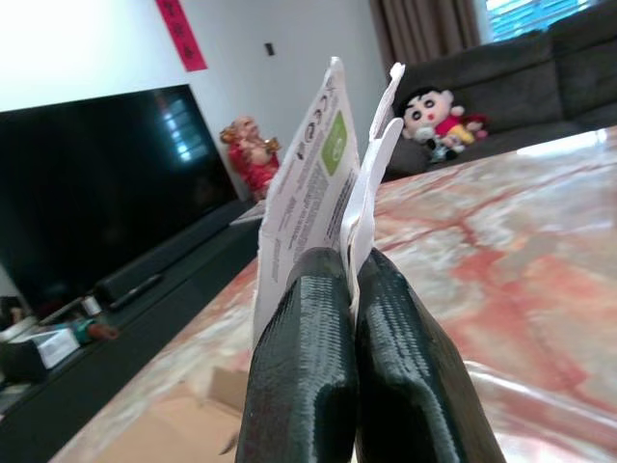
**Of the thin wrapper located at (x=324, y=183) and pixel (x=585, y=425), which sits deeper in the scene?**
pixel (x=585, y=425)

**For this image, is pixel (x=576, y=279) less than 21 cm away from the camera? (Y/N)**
N

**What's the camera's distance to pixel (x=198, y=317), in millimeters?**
549 mm

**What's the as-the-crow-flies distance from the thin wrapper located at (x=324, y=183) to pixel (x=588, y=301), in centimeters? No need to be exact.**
27 cm

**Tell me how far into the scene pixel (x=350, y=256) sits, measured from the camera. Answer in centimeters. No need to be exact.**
8 cm

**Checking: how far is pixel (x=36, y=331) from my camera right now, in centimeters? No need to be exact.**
104 cm

